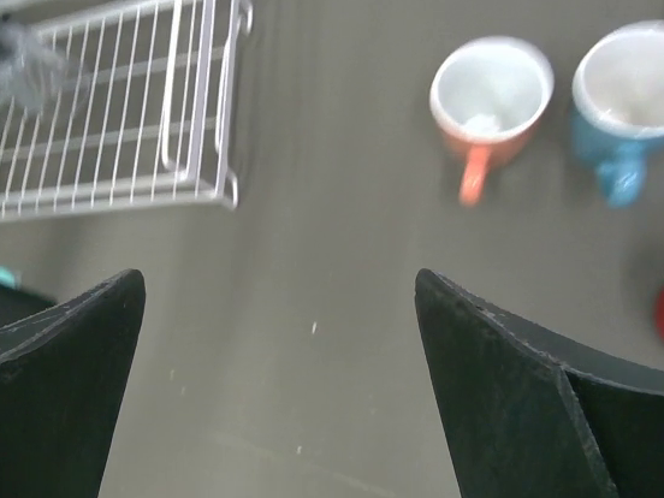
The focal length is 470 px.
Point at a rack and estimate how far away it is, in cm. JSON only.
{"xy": [135, 132], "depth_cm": 56.9}
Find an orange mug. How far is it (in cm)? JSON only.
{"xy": [492, 88], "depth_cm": 38.3}
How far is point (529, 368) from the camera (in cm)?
8.0
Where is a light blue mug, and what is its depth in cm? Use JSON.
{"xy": [623, 86], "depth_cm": 34.6}
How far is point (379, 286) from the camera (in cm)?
43.2
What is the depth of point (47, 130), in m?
0.618
